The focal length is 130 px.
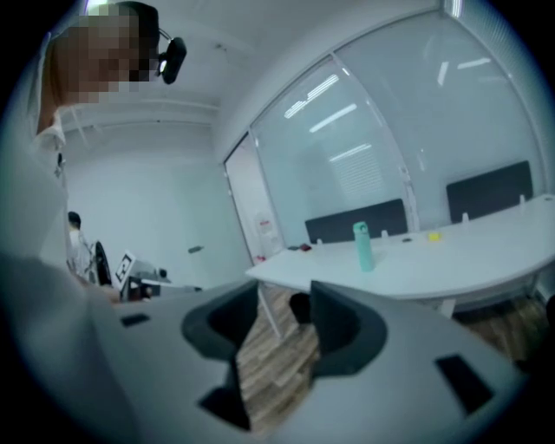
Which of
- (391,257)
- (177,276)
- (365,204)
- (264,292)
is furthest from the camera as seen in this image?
(177,276)

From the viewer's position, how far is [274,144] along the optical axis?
4.359 feet

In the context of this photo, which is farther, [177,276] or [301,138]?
[177,276]

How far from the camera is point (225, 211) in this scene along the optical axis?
82.49 inches

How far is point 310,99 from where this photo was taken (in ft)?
3.06

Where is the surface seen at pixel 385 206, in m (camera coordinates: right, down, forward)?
(0.703, -0.074, 0.734)

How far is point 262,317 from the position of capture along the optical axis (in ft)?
4.50

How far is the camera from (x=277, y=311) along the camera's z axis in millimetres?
1427

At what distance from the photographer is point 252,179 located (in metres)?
2.45

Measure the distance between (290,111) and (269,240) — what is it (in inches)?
87.09

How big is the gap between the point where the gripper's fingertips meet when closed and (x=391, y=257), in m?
0.73

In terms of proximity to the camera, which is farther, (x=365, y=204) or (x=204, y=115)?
(x=204, y=115)

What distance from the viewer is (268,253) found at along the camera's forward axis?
2.72m

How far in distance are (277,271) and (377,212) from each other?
0.81 metres

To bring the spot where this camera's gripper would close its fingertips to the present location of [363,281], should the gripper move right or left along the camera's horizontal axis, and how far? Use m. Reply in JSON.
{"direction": "right", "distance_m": 0.357}

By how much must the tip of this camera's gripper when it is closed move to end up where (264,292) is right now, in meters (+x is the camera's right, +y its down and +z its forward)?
(-0.119, 0.562, 0.877)

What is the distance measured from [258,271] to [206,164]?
81.46 inches

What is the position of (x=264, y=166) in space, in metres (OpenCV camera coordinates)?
(-0.183, -0.610, 1.495)

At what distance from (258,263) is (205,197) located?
1.48 metres

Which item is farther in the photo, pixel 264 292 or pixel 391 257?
pixel 264 292

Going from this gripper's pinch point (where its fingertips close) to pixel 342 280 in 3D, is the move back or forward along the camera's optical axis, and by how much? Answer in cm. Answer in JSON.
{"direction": "forward", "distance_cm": 42.0}

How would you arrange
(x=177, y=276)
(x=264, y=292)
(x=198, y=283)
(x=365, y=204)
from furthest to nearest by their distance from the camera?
(x=198, y=283) → (x=177, y=276) → (x=264, y=292) → (x=365, y=204)

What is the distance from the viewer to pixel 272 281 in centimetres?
76.4

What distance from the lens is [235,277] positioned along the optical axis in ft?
6.45

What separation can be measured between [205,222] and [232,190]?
772 millimetres

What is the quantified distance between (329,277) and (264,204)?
7.300 feet

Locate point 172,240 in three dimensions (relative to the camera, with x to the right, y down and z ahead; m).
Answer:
(-1.505, 0.317, 1.501)
